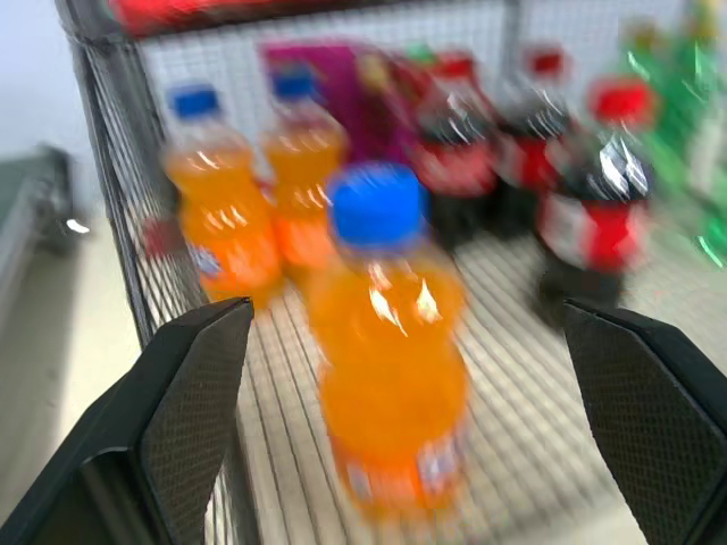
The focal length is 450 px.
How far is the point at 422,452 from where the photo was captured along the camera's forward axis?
0.560 feet

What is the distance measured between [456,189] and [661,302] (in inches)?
6.80

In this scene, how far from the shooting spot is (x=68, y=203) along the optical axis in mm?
461

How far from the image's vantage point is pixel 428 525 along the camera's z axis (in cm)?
20.8

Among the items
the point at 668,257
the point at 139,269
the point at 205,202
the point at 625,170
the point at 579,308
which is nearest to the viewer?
the point at 579,308

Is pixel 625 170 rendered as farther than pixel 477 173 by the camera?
No

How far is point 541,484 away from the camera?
0.221 meters

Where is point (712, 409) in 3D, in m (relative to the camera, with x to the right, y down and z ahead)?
(0.047, 0.018, 0.059)

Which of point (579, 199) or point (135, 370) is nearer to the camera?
point (135, 370)

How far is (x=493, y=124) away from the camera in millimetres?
342

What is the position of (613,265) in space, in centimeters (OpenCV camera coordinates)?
(14.5, -0.5, 25.8)

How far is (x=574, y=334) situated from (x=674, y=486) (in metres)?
0.037

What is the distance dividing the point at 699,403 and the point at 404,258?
3.47 inches

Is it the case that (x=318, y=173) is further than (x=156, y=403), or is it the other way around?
(x=318, y=173)

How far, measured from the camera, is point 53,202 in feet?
1.435

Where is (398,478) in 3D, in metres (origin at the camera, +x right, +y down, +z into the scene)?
(0.014, 0.081, 0.177)

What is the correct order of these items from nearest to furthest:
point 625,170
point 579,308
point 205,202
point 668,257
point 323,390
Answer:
1. point 579,308
2. point 323,390
3. point 625,170
4. point 205,202
5. point 668,257

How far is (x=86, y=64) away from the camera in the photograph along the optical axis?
0.415 feet

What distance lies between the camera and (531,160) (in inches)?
13.47

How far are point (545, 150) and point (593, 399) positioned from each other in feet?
0.955

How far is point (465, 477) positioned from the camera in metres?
0.227

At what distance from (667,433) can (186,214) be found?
0.293 meters

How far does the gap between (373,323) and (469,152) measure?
224mm
